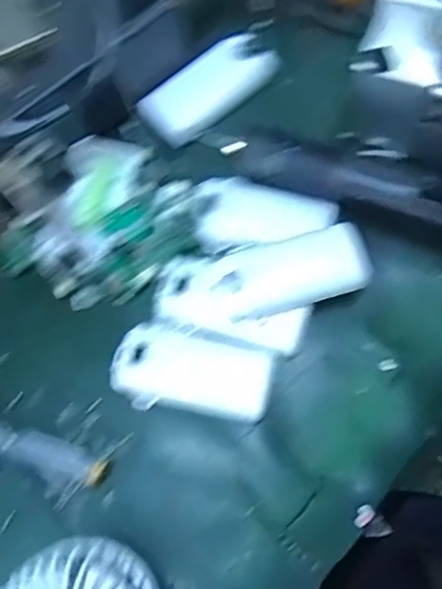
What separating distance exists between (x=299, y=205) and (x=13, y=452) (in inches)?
9.31

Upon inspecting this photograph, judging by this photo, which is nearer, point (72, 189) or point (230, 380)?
point (230, 380)

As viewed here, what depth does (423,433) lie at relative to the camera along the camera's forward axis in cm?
37.5

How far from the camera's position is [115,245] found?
41.5 centimetres

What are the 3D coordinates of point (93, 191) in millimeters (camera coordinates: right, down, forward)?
(-85, -70, 427)

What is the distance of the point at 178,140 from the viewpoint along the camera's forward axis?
43.9 cm

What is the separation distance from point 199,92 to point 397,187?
6.16 inches

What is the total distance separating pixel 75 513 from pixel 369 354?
20.2cm

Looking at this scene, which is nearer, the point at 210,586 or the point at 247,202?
the point at 210,586

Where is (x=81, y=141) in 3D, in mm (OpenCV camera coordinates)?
(-94, -104, 430)

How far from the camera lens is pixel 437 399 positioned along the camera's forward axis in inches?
14.96

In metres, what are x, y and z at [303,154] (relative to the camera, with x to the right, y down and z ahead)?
(0.054, -0.091, 0.406)

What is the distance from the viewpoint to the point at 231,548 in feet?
1.203

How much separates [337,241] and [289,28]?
0.186 metres

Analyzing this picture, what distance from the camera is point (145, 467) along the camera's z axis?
382 millimetres

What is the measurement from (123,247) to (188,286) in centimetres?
5.3

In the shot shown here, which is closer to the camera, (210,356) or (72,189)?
(210,356)

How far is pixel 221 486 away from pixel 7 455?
0.427 feet

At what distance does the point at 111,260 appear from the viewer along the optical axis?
412mm

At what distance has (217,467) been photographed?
0.378 m

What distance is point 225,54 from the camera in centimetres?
44.7
